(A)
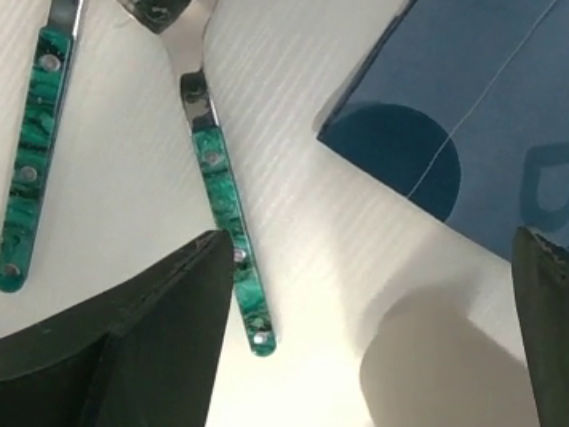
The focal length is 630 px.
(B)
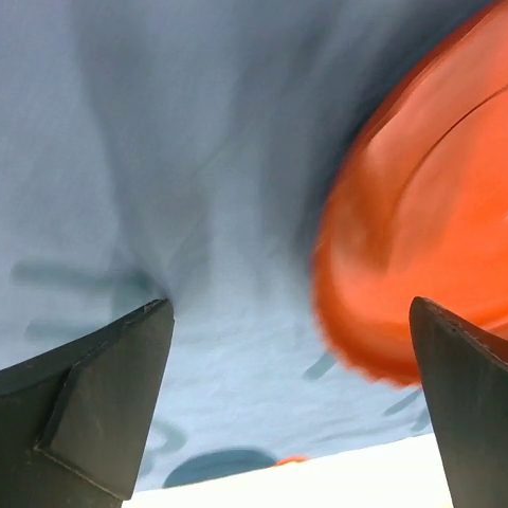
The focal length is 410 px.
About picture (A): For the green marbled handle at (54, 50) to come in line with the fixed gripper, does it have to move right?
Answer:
Yes.
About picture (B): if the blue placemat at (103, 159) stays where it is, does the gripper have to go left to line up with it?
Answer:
Yes.
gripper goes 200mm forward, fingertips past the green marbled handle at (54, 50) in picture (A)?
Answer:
Yes.
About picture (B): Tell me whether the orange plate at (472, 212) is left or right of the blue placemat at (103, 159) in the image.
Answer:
right
